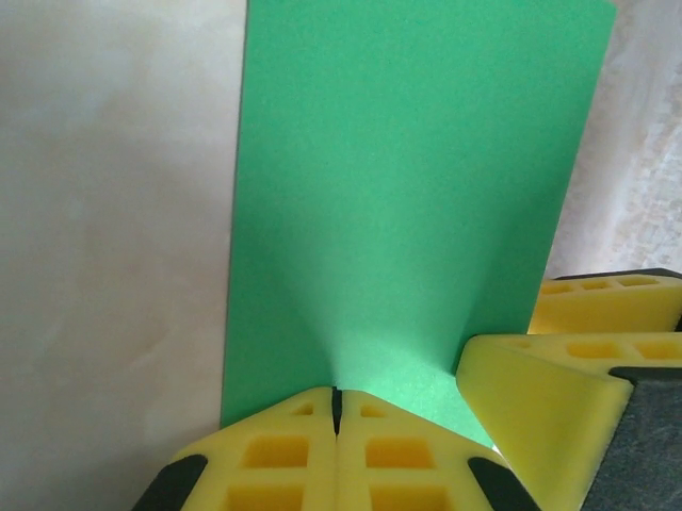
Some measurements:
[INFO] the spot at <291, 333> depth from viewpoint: 8 centimeters
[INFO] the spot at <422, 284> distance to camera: 10 centimeters
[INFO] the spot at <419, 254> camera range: 9 centimeters
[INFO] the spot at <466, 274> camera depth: 10 centimeters
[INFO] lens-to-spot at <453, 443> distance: 7 centimeters
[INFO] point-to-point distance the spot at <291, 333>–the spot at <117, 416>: 3 centimeters
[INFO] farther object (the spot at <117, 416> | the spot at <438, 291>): the spot at <438, 291>
